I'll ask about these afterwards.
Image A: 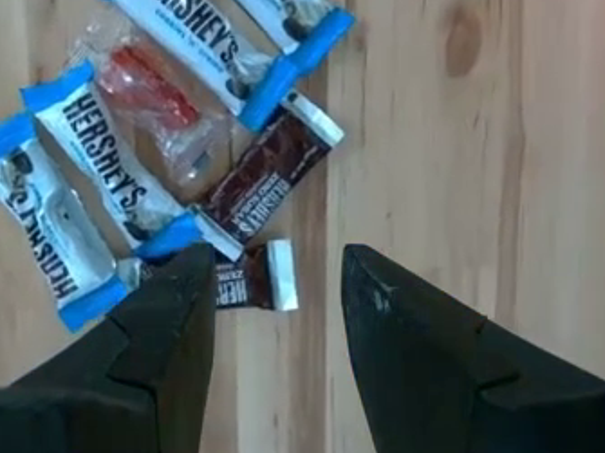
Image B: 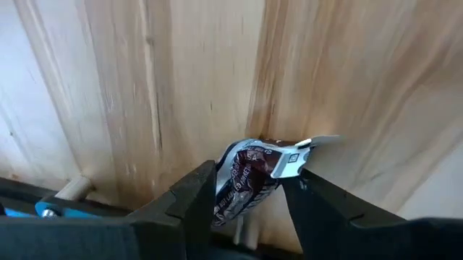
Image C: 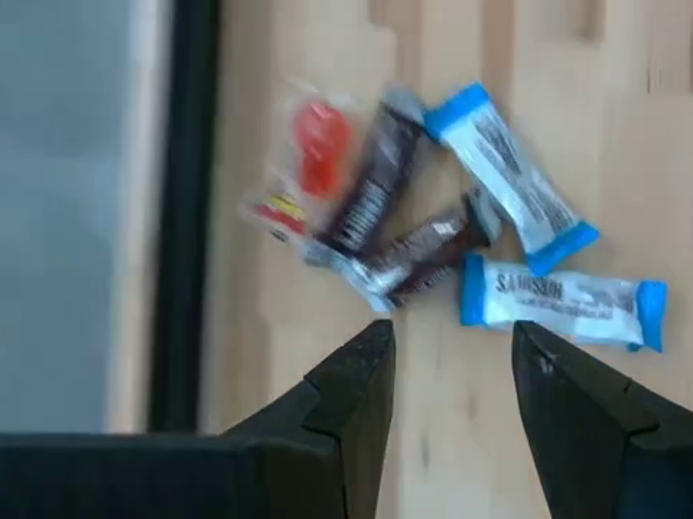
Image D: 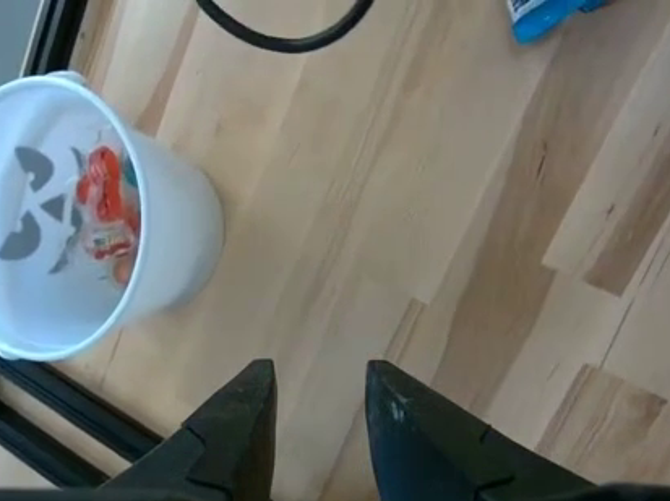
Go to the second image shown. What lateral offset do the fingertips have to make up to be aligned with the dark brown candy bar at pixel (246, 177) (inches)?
0.2 in to the left
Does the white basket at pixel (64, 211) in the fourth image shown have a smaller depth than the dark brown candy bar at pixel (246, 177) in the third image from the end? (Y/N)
N
